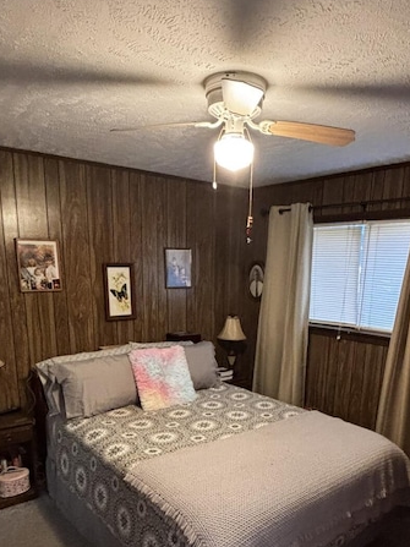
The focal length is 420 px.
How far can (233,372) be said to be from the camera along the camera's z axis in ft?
13.1

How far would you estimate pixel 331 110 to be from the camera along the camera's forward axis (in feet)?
7.43

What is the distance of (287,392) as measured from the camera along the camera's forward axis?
3.67 metres

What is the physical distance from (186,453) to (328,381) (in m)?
1.88

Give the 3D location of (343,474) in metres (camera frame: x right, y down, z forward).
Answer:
(0.69, 1.00, 1.88)

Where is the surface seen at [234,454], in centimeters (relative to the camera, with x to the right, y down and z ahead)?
(16, 96, 203)

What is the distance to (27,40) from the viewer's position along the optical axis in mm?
1709

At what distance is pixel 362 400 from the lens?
325cm

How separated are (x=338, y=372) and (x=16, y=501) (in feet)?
8.85

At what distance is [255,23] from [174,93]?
66 centimetres

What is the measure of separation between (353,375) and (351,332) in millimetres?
359

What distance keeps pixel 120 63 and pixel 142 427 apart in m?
1.84

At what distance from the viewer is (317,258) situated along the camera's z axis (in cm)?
376

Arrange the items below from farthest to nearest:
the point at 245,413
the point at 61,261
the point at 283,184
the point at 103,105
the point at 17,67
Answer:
the point at 283,184, the point at 61,261, the point at 245,413, the point at 103,105, the point at 17,67

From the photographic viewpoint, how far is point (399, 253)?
3.17 m

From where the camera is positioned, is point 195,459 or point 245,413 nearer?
point 195,459

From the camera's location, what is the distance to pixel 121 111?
2392mm

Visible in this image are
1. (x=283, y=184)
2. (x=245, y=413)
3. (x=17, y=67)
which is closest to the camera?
(x=17, y=67)

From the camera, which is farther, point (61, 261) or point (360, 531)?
point (61, 261)

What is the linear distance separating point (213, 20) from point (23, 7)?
575 mm

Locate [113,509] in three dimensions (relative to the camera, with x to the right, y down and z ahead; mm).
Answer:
(-475, 1223, 1964)

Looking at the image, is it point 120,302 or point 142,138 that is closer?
point 142,138

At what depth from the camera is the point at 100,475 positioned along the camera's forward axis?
2117 mm
